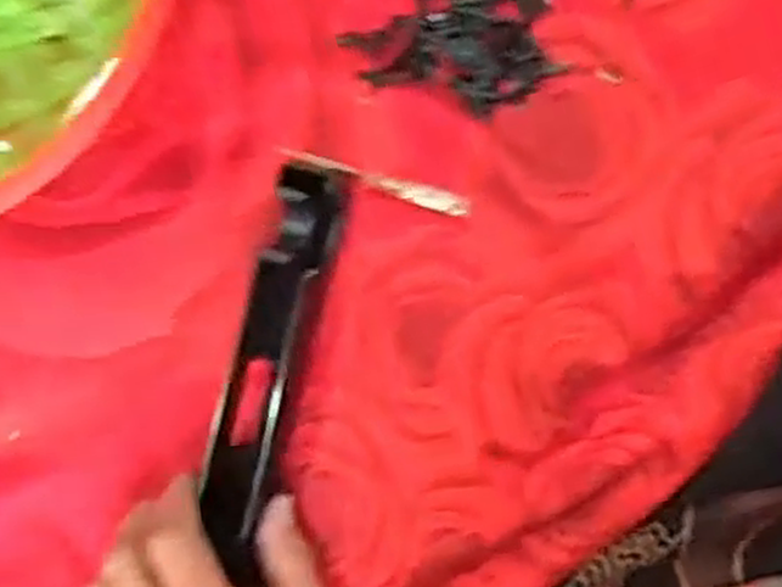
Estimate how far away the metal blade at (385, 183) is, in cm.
38.9
